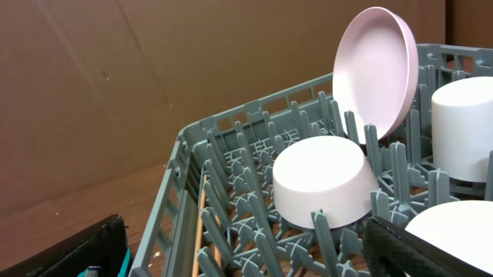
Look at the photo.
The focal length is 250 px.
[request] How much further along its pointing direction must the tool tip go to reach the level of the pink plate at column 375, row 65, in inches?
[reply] 11.8 in ahead.
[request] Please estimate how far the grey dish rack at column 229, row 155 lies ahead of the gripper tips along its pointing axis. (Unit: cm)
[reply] Something like 38.2 cm.
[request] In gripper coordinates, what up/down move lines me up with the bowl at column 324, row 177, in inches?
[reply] The gripper should go 2.6 in down.
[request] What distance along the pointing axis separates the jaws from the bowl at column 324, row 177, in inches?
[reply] 5.4 in.
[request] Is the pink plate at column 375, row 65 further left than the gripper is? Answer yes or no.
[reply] No.
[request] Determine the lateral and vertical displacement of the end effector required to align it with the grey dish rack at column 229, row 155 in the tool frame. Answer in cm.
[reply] Shift 3.2 cm left and 17.5 cm down.
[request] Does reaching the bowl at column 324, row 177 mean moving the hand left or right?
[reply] Pretty sure it's right.
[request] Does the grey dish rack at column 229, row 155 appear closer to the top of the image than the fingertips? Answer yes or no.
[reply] Yes.
